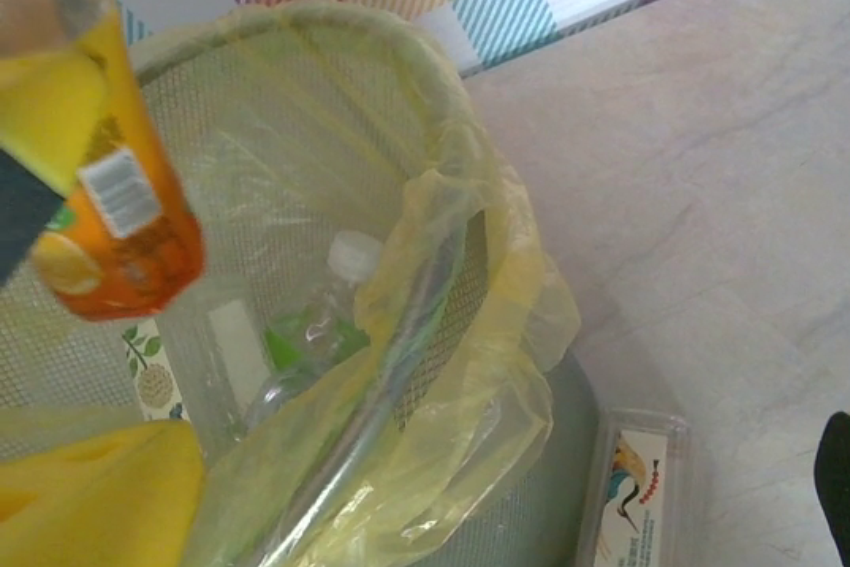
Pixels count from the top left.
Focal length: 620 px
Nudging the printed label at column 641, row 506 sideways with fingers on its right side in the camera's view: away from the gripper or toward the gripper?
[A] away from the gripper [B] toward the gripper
[B] toward the gripper
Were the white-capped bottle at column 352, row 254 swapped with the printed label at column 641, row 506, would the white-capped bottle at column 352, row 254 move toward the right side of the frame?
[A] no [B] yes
[B] yes
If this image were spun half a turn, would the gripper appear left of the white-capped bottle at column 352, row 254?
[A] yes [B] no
[A] yes
